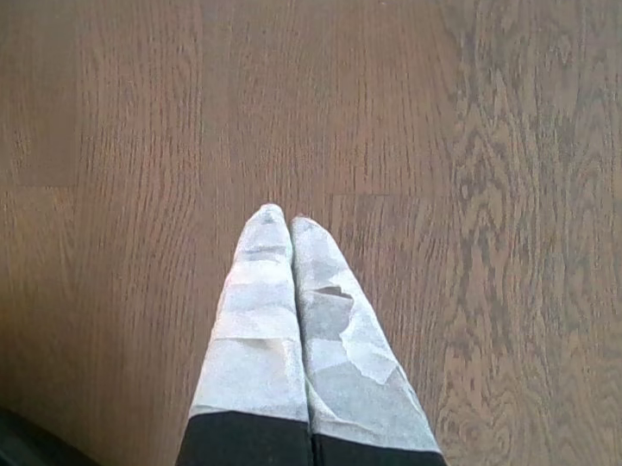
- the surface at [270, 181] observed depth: 21.6 inches
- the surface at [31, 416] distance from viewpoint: 20.7 inches
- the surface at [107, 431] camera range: 21.2 inches
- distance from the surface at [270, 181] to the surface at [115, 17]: 8.5 inches
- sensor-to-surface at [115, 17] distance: 20.5 inches
